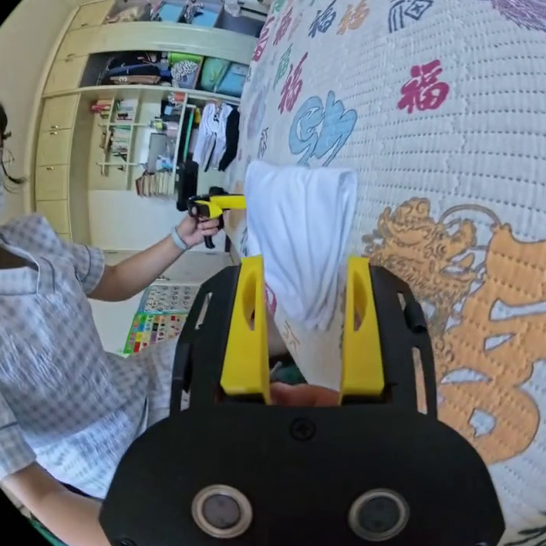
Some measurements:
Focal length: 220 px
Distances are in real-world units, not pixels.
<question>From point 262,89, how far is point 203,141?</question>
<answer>The direct distance between point 262,89 and point 203,141 works out to 378 mm.</answer>
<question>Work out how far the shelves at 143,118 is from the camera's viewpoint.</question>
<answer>The distance from the camera to the shelves at 143,118 is 1897 mm.</answer>
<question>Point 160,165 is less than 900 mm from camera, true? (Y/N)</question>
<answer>N</answer>
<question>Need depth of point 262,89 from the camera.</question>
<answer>The distance from the camera to point 262,89 comes out to 449 mm.</answer>
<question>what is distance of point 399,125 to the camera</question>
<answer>The camera is separated from point 399,125 by 115 mm.</answer>
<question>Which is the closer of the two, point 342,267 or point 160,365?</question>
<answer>Comparing how far point 342,267 and point 160,365 are from the camera, the nearer is point 342,267.</answer>
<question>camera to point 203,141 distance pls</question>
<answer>Point 203,141 is at a depth of 738 mm.</answer>
